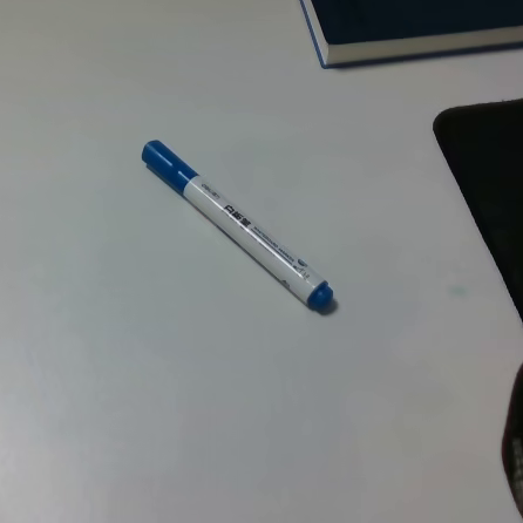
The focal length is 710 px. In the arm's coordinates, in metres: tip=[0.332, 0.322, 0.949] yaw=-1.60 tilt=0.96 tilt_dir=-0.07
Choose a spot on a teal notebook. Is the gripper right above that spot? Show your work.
Teal notebook: pixel (425, 4)
Going straight down, the gripper lands: below the picture
Offset right in the picture ~ 0.172 m
Offset up in the picture ~ 0.353 m
Picture right, in the arm's axes = (cos(yaw), sin(yaw)) = (cos(-1.60), sin(-1.60)) = (-0.029, -1.000)
Picture up, in the arm's axes = (-sin(yaw), cos(yaw)) = (1.000, -0.029)
Move = offset right * picture right + offset up * picture up = 0.172 * (-0.029, -1.000) + 0.353 * (1.000, -0.029) = (0.348, -0.182) m
New position = tip + move = (0.332, 0.322) + (0.348, -0.182) = (0.680, 0.140) m
Distance to move = sqrt(0.348**2 + (-0.182)**2) = 0.393 m
Lined up (within 0.02 m)? 0.393 >= 0.02, so no
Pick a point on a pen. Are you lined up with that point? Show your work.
Pen: pixel (237, 225)
Going straight down, the gripper lands: below the picture
Offset right in the picture ~ 0.038 m
Offset up in the picture ~ 0.172 m
Picture right, in the arm's axes = (cos(yaw), sin(yaw)) = (cos(-1.60), sin(-1.60)) = (-0.029, -1.000)
Picture up, in the arm's axes = (-sin(yaw), cos(yaw)) = (1.000, -0.029)
Move = offset right * picture right + offset up * picture up = 0.038 * (-0.029, -1.000) + 0.172 * (1.000, -0.029) = (0.171, -0.043) m
New position = tip + move = (0.332, 0.322) + (0.171, -0.043) = (0.503, 0.279) m
Distance to move = sqrt(0.171**2 + (-0.043)**2) = 0.176 m
Lined up (within 0.02 m)? 0.176 >= 0.02, so no
